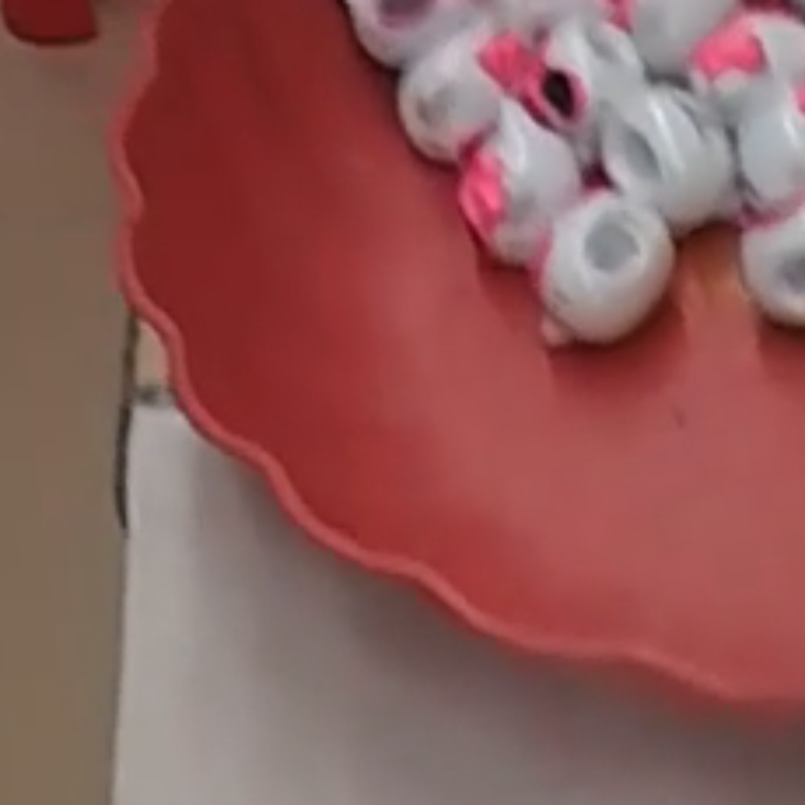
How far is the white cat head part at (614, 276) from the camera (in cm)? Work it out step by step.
Opposite edges: (604, 190), (604, 345)
True size ≈ 2.7 cm
Apparent size = 345 − 190 = 155 px
Focal length ≈ 1980 px
Distance = focal length × true size / apparent size = 1980 × 2.7 / 155 = 34.5 cm
